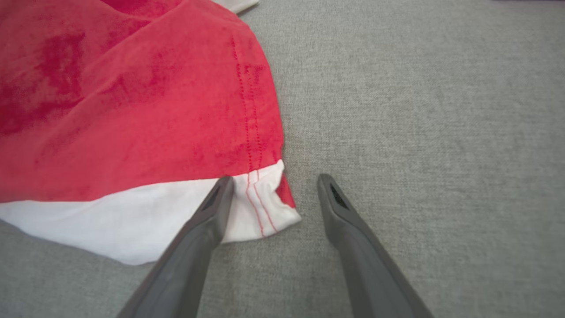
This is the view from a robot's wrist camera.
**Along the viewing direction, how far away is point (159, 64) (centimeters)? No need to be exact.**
12 cm

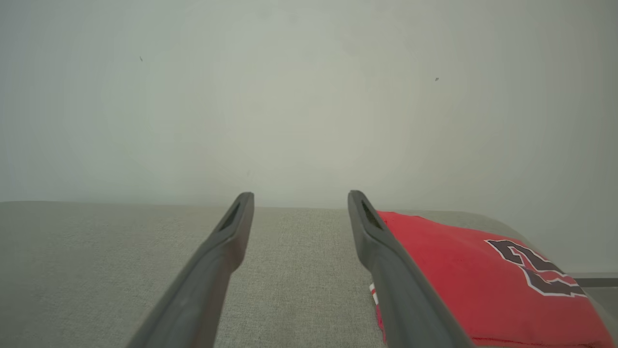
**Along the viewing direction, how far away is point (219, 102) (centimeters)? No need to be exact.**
49 cm

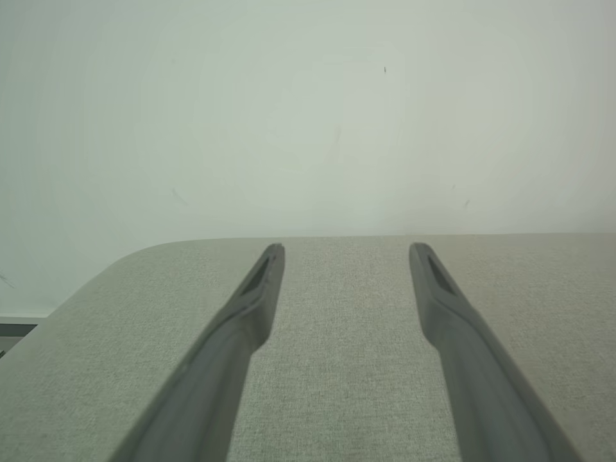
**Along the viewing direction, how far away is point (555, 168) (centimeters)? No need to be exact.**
58 cm

